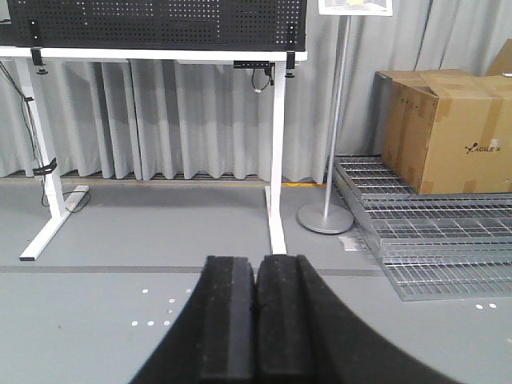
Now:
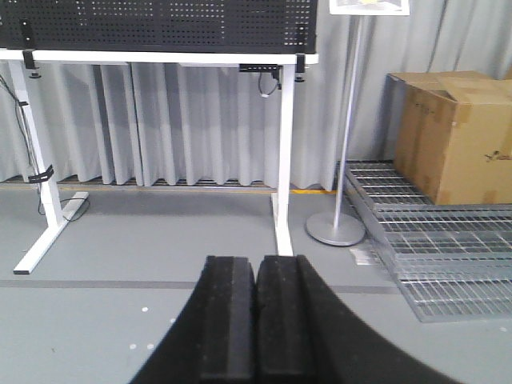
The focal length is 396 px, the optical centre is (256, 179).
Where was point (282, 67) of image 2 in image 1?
[274, 64]
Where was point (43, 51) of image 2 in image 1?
[49, 49]
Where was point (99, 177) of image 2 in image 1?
[99, 171]
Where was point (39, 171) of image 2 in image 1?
[43, 164]
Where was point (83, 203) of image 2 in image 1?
[84, 196]
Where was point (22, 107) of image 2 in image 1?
[28, 102]
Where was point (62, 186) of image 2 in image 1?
[64, 180]
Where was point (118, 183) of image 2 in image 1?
[118, 177]
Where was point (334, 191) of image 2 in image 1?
[325, 184]
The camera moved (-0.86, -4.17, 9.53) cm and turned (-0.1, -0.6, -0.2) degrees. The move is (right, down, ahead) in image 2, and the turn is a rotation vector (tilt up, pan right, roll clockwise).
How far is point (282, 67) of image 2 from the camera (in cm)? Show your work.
In image 1: (274, 64)
Lens distortion: small
With the camera's turn undone = (274, 64) rotated by (0.1, 0.6, 0.2) degrees = (279, 63)
Shift in y = 63 − 67 = -4 px, too small to triangulate
Estimated depth ≈ 150.5 cm
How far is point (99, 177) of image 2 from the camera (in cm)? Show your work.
In image 1: (99, 171)
Lens distortion: small
With the camera's turn undone = (99, 171) rotated by (0.1, 0.6, 0.2) degrees = (104, 170)
Shift in y = 170 − 177 = -7 px, too small to triangulate
Estimated depth ≈ 229.8 cm
